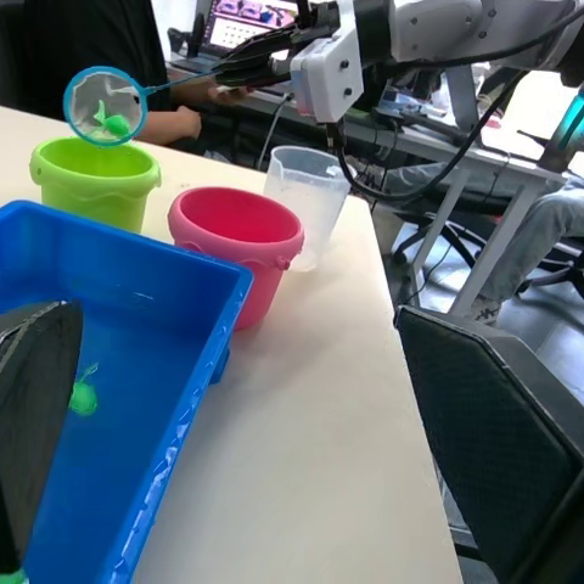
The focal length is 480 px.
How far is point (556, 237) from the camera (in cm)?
155.3
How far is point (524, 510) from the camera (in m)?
0.06
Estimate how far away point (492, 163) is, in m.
1.05
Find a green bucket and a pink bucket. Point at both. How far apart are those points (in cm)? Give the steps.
Green bucket: pixel (96, 183), depth ≈ 36.3 cm
Pink bucket: pixel (245, 218), depth ≈ 39.7 cm
Offset in the image plane ≈ 11.7 cm
Depth offset = 39.7 - 36.3 = 3.4 cm
Total distance = √(offset in the image plane² + depth offset²) = √(11.7² + 3.4²) = 12.2 cm
